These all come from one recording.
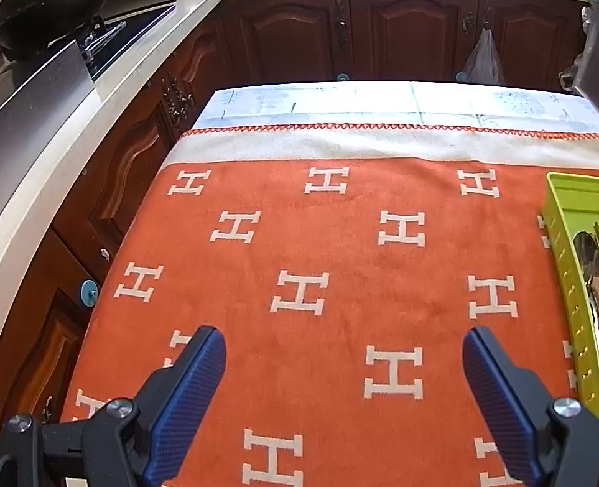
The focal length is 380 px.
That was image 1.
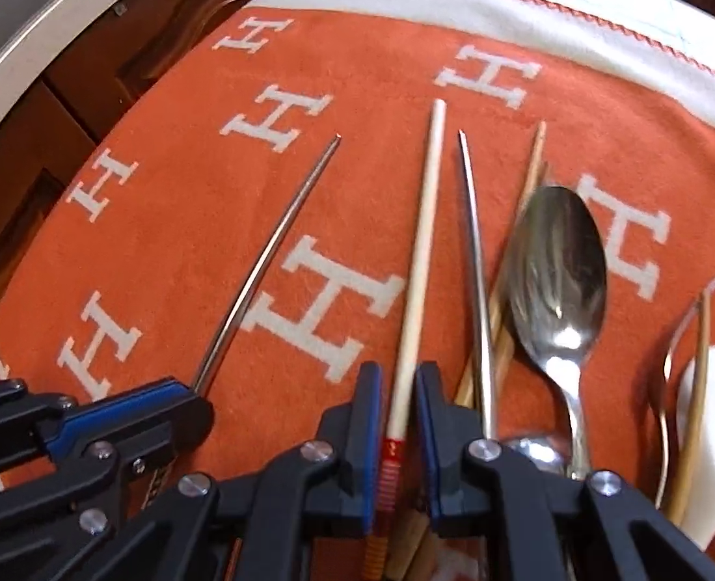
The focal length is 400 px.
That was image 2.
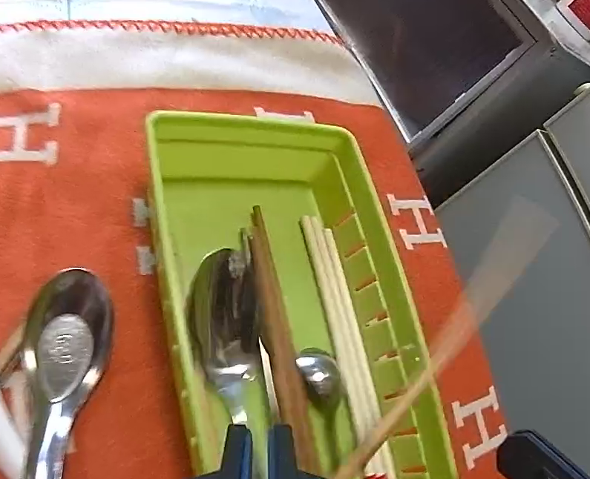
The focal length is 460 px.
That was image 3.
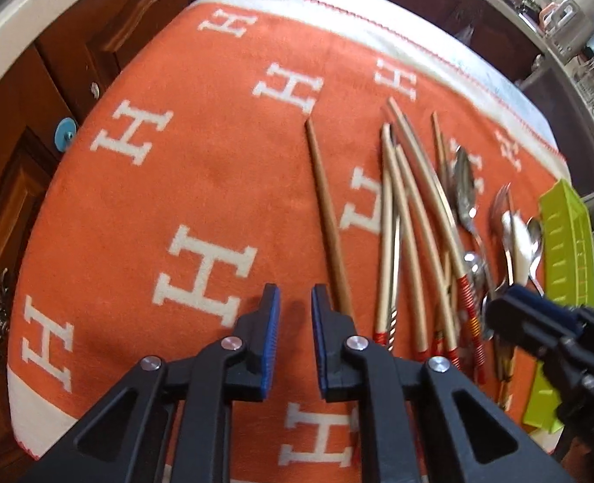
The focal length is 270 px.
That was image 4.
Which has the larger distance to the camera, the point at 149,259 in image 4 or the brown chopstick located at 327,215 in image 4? the brown chopstick located at 327,215 in image 4
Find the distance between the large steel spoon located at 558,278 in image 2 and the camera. about 12 cm
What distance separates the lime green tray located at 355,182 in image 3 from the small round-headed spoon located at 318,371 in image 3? about 11 cm
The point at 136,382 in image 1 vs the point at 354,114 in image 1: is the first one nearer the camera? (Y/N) Y
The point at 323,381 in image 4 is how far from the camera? about 7 cm
